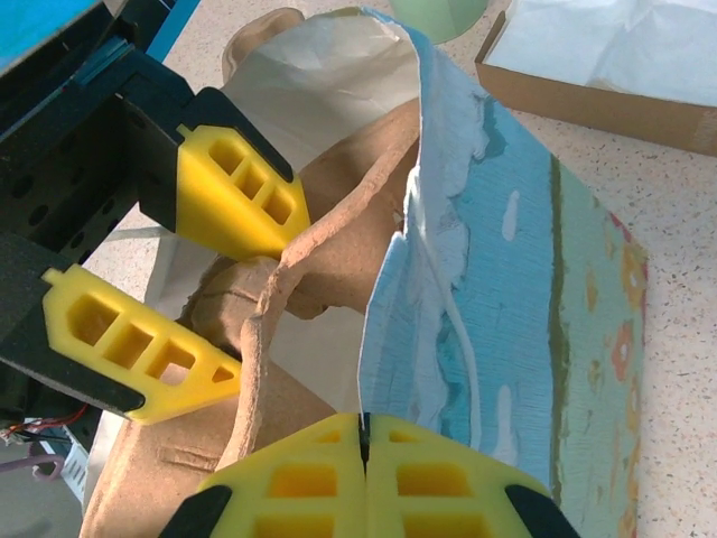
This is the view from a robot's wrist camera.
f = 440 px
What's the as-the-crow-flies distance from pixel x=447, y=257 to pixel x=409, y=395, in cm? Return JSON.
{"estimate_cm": 3.8}
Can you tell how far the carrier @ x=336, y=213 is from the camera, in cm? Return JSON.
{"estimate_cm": 12.0}
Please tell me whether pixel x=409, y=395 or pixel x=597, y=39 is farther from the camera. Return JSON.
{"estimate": "pixel x=597, y=39"}
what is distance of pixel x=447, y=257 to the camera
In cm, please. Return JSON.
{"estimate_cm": 11.9}
